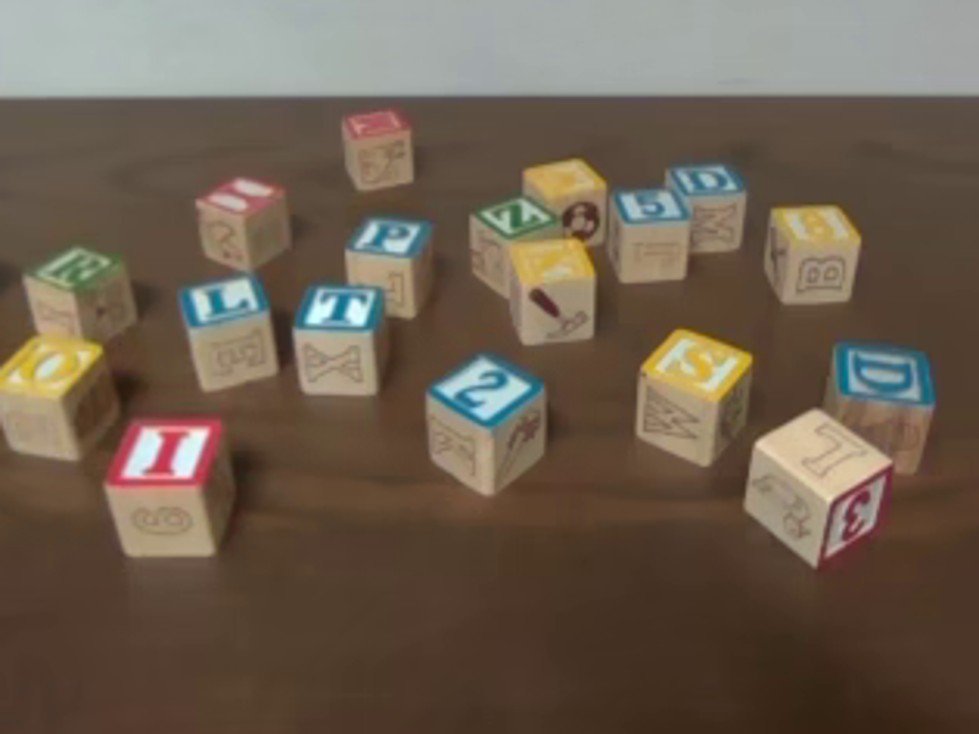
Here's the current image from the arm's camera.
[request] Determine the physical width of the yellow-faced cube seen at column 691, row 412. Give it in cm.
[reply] 3.8
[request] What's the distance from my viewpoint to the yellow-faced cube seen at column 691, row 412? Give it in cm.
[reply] 34.0
